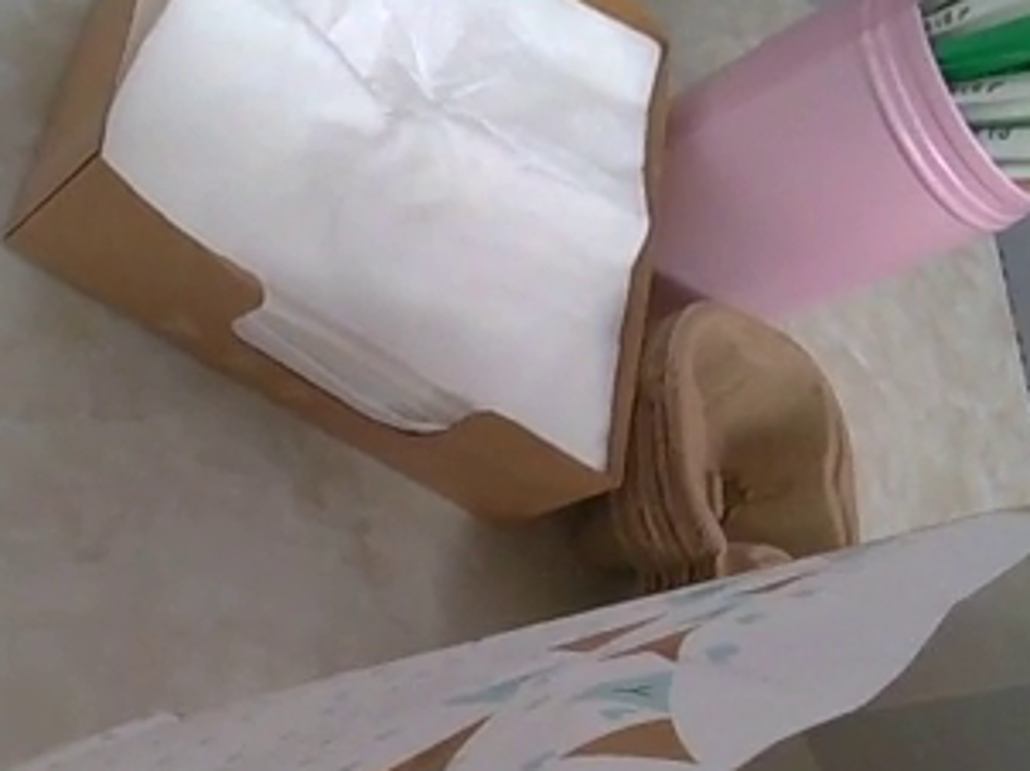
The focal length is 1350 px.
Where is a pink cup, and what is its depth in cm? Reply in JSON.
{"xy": [823, 165], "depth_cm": 48.3}
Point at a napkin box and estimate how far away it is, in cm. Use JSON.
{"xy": [83, 223], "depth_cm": 37.3}
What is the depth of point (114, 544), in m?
0.39
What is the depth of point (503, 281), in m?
0.46
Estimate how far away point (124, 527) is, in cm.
39.6
